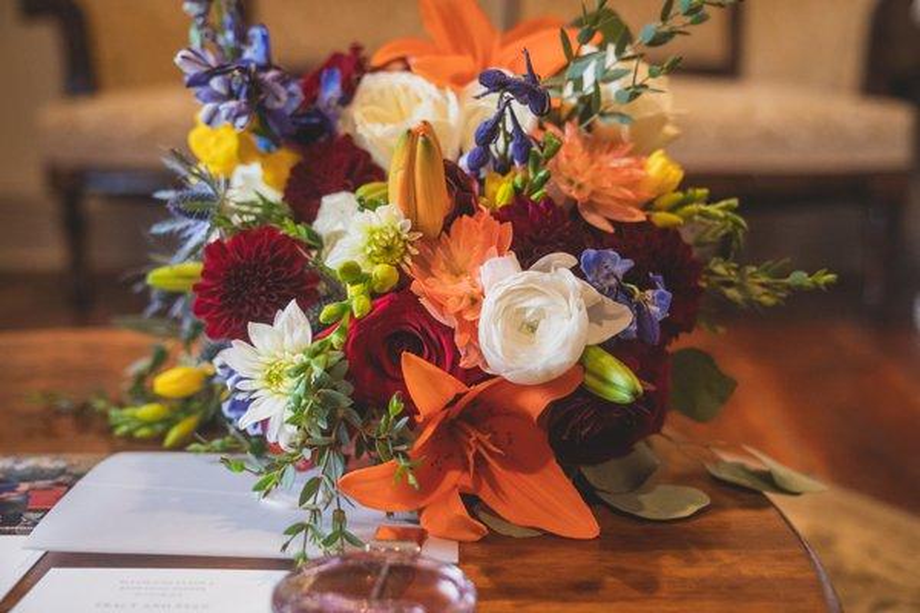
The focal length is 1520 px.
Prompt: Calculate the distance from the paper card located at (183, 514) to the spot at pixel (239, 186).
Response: ~19.1 cm

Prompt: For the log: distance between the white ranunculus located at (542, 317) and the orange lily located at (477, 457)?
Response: The distance is about 8.5 cm.

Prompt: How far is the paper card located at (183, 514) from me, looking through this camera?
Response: 74.4 cm from the camera.

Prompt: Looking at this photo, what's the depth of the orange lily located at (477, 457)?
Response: It's 74.0 cm away.

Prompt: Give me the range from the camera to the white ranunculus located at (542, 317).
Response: Approximately 69.8 cm.

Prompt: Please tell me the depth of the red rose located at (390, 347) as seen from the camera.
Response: Maybe 72.7 cm.

